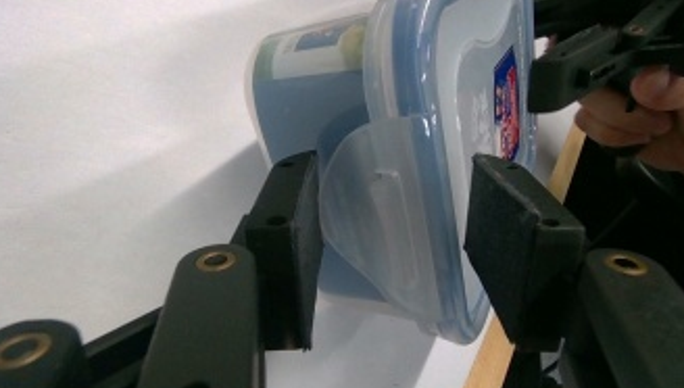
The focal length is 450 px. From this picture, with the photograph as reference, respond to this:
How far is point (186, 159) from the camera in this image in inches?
5.44

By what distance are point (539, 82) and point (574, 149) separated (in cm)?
21.9

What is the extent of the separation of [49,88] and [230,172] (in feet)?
0.172

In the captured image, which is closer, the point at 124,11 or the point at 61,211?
the point at 61,211

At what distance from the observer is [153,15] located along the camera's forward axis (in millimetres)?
157

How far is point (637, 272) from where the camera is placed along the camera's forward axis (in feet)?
0.222

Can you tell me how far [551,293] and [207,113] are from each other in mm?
118

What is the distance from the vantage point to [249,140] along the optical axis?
156 mm

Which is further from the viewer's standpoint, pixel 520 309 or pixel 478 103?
pixel 478 103

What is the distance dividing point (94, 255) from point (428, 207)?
3.14 inches

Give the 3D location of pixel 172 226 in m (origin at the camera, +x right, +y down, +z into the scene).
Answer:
(-0.046, 0.009, 0.125)

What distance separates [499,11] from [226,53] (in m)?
0.097

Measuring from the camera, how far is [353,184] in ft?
0.342

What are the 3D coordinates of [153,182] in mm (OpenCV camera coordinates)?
(-52, -3, 128)

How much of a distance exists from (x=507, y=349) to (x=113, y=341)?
0.168 meters

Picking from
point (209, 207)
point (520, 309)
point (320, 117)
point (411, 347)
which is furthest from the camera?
point (411, 347)

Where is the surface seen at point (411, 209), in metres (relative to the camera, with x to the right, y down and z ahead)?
(0.015, 0.003, 0.097)

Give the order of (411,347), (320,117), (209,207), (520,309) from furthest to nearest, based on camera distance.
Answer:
(411,347)
(209,207)
(320,117)
(520,309)

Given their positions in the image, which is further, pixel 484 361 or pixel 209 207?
pixel 484 361

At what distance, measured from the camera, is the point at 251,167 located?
15.2cm

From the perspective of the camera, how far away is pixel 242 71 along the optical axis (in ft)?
0.558

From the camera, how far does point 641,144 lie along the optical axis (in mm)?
247

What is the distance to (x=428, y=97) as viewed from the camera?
3.56 inches
